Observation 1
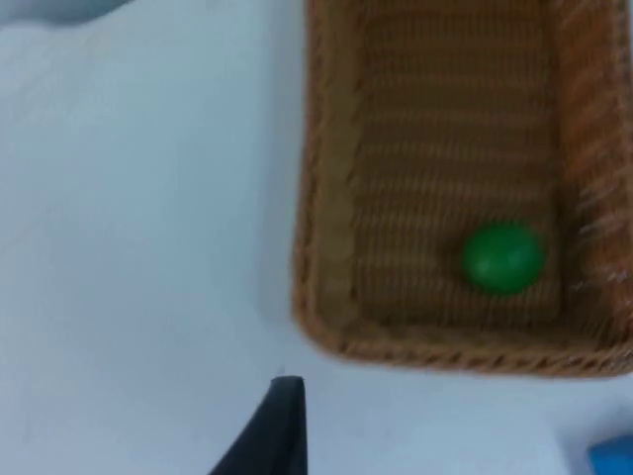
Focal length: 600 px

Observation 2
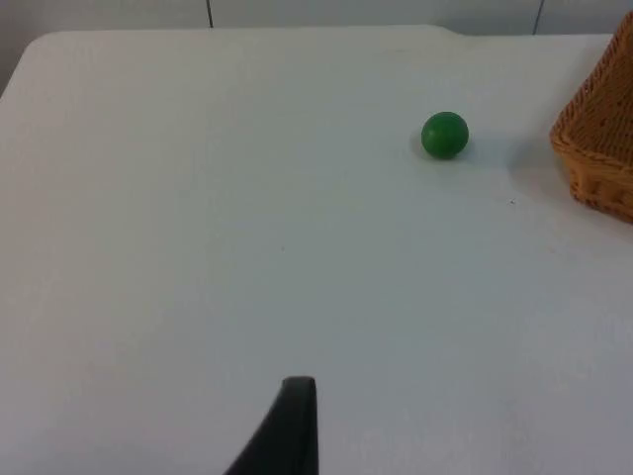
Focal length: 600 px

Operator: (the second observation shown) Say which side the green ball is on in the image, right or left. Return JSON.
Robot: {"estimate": "right"}
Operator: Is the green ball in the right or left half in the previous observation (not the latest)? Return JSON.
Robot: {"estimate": "right"}
